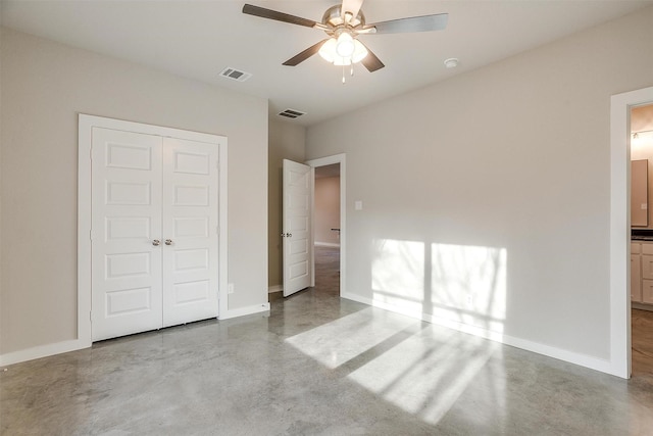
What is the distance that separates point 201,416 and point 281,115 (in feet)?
13.6

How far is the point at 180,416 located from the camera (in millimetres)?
1995

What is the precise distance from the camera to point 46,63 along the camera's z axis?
283 cm

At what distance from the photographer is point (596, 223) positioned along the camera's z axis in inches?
102

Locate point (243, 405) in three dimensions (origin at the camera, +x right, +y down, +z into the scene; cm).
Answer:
(-56, 127, 210)

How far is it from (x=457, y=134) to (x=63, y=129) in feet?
13.1

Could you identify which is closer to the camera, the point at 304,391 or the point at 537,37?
the point at 304,391

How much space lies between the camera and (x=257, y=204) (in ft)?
13.8

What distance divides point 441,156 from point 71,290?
4.08 metres

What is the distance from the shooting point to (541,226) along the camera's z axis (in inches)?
114

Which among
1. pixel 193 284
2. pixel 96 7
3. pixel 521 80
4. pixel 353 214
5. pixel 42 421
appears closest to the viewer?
pixel 42 421

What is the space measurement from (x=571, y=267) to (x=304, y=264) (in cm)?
368

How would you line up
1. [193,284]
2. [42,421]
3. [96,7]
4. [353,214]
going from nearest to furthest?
[42,421] < [96,7] < [193,284] < [353,214]

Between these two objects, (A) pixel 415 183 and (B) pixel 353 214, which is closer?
(A) pixel 415 183

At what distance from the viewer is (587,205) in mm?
2639

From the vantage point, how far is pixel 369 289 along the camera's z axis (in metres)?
4.49

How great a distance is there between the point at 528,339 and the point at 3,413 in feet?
13.5

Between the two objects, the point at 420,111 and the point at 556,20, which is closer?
the point at 556,20

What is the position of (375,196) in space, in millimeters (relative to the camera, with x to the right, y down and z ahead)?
(700, -303, 4406)

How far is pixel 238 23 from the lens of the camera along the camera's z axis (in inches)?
101

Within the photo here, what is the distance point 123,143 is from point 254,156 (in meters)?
1.48

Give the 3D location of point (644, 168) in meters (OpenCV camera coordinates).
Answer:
(4.45, -0.69, 4.36)

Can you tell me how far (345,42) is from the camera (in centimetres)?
219
